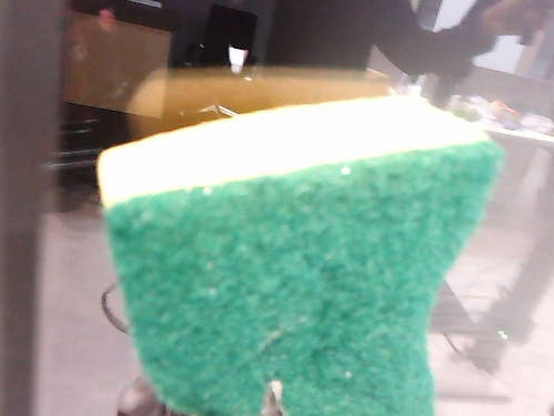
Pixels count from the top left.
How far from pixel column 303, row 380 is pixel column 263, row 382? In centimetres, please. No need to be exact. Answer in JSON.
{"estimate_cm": 1}
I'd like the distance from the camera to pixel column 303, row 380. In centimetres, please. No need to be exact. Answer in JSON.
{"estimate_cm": 11}
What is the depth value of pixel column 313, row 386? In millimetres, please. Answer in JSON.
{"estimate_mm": 108}
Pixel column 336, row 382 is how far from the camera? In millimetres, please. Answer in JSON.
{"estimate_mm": 109}
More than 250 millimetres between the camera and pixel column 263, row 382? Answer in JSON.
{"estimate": false}
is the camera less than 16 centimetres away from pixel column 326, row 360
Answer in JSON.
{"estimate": true}
